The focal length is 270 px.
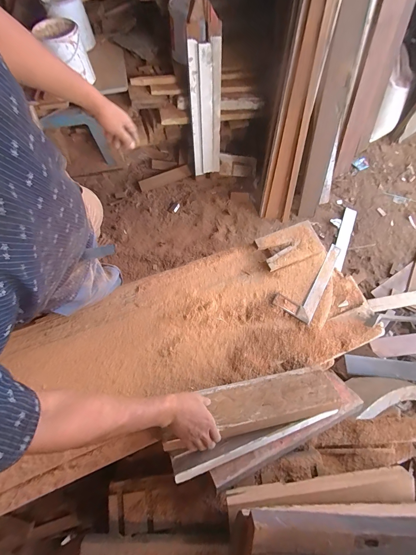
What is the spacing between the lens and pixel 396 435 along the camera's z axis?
0.720 metres

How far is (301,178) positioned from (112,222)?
1160mm

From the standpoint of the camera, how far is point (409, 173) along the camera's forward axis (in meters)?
1.821

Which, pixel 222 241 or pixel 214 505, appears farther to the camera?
pixel 222 241

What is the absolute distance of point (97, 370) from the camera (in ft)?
2.315

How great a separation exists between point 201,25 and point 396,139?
1610 millimetres

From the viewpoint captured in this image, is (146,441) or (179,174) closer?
(146,441)

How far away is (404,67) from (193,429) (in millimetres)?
2330

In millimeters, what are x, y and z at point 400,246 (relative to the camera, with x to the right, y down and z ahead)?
(1148, -183, 1585)

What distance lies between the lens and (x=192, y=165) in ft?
5.549

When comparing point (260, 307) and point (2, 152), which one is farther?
point (260, 307)

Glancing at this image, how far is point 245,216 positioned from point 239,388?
1166 mm

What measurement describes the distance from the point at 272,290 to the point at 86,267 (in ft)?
1.731

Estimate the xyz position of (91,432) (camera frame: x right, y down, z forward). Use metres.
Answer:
(-0.180, 0.240, 0.411)

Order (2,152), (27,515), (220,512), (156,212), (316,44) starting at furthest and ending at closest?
(156,212)
(316,44)
(27,515)
(220,512)
(2,152)

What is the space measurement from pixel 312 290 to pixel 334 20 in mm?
1117

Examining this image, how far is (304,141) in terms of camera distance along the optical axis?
1.454 metres

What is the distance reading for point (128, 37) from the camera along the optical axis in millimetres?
1522

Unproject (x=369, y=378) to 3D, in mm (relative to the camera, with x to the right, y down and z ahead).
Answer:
(700, 440, 1155)

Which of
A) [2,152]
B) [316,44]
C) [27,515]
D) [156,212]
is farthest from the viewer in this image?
[156,212]

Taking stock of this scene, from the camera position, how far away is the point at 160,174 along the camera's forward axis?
170.5 cm

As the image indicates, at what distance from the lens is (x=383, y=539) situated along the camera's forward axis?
51.4 cm

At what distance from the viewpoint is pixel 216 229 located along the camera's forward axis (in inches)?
63.28
